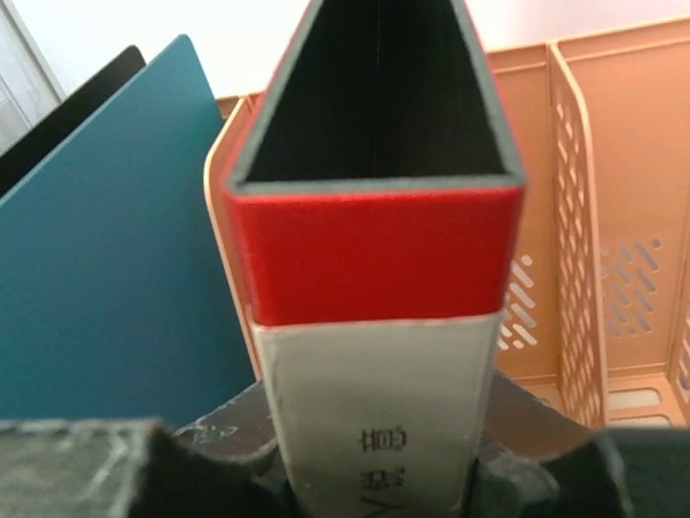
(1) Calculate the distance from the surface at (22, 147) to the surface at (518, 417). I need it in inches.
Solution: 8.2 in.
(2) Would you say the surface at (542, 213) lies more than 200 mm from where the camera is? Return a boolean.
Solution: True
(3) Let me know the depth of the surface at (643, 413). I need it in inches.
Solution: 15.8 in.
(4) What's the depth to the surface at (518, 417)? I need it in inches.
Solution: 3.0 in.
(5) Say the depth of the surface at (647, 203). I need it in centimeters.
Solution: 32.8 cm.
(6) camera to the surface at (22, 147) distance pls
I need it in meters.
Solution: 0.219 m.
